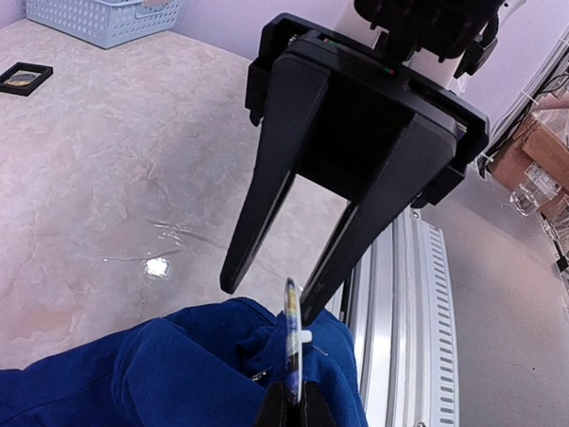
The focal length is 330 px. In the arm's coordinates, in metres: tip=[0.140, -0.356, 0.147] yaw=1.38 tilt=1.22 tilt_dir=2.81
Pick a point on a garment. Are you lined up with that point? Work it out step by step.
Garment: at (163, 385)
Going straight down, the gripper lands at: (286, 396)
Offset right in the image ≈ -0.037 m
Offset up in the image ≈ 0.010 m
Image right, in the arm's axes = (cos(yaw), sin(yaw)) = (cos(1.38), sin(1.38)) = (0.190, 0.982)
Image up, in the arm's axes = (-sin(yaw), cos(yaw)) = (-0.982, 0.190)
Move = offset right × image right + offset up × image up = -0.037 × (0.190, 0.982) + 0.010 × (-0.982, 0.190) = (-0.017, -0.034) m
Goal = tip + move = (0.140, -0.356) + (-0.017, -0.034) = (0.123, -0.390) m
Distance to move = √((-0.017)² + (-0.034)²) = 0.038 m
Lined up (within 0.02 m)? 0.038 ≥ 0.02, so no
